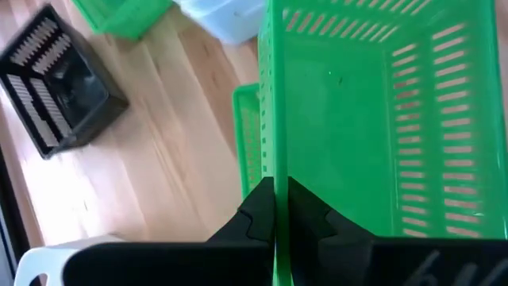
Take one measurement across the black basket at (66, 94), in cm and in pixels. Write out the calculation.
True size ~ 15.1 cm
Edge pixels: (20, 33), (92, 139)
Size in the image = sqrt((92 - 20)**2 + (139 - 33)**2) = 128 px
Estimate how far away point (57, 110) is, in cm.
33.8
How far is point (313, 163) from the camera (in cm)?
16.8
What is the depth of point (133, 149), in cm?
31.8
